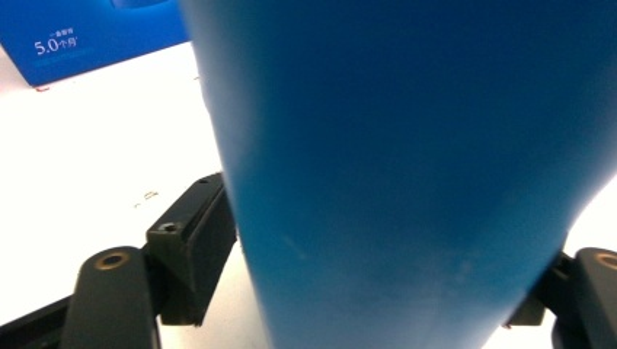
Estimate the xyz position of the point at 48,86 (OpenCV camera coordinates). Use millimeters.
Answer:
(-237, -80, 286)

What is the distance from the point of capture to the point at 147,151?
22.4 cm

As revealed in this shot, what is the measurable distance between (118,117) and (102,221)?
0.108 metres

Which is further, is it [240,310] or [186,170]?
[186,170]

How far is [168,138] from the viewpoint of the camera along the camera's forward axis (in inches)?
9.19

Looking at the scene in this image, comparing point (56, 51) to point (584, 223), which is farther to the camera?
point (56, 51)

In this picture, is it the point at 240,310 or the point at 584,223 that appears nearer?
the point at 240,310

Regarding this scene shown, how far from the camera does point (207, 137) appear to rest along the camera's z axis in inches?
9.26

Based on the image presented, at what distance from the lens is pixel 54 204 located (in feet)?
0.623

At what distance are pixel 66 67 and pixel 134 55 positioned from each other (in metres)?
0.061

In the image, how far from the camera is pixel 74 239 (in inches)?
6.80

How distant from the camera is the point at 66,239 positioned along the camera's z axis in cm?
17.3

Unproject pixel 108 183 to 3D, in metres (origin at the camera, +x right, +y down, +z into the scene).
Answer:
(-0.128, 0.006, 0.201)

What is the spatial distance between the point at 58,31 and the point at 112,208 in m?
0.197

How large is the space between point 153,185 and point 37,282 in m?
0.074

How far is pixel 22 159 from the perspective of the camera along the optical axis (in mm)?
218

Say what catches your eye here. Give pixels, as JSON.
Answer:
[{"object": "bottle", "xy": [408, 146]}]

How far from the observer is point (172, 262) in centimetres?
6.9
